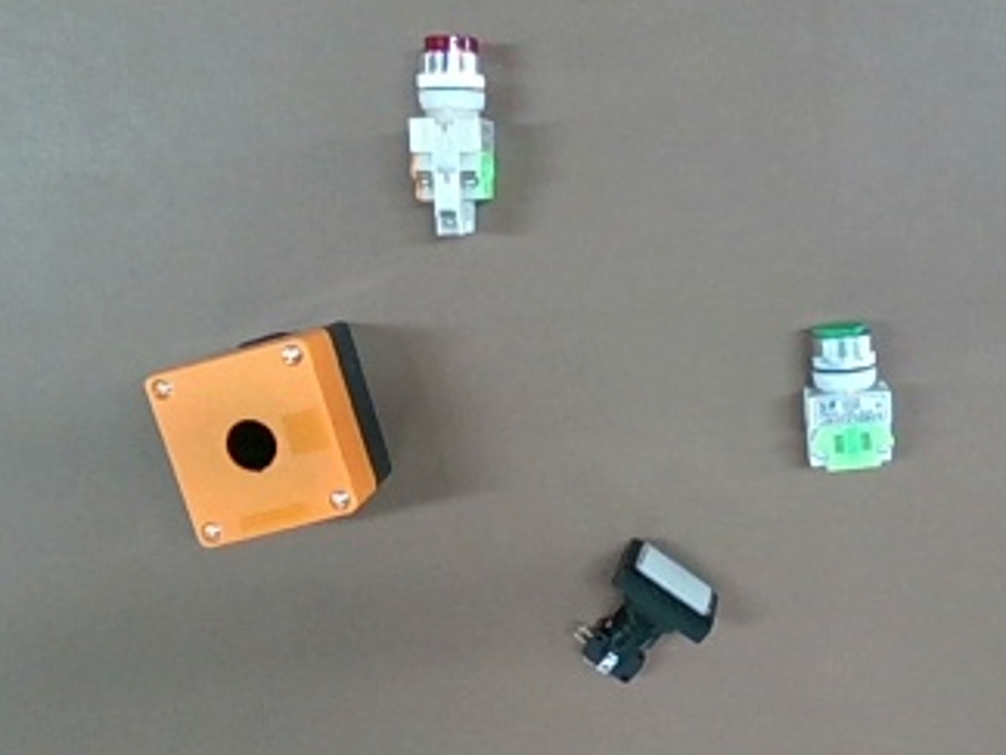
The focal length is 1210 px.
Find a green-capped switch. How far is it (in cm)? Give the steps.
Pixel: (849, 405)
Edges: (849, 324), (849, 470)
Span in pixels = 470 - 324 = 146 px
Physical span: about 6.5 cm
Distance = focal length * physical span / span in pixels = 1210 * 6.5 / 146 = 53.9 cm
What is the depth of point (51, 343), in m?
0.557
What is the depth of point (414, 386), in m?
0.560
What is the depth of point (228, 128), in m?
0.537
